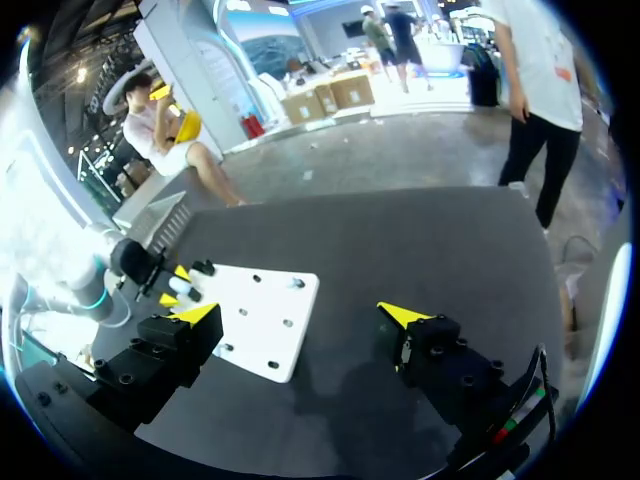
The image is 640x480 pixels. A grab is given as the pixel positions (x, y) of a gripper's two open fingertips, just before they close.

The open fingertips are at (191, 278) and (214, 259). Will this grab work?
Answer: No

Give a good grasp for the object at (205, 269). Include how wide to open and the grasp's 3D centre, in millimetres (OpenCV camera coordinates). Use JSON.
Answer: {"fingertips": [[204, 283], [213, 259]], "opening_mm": 57, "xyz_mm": [-195, 75, 383]}

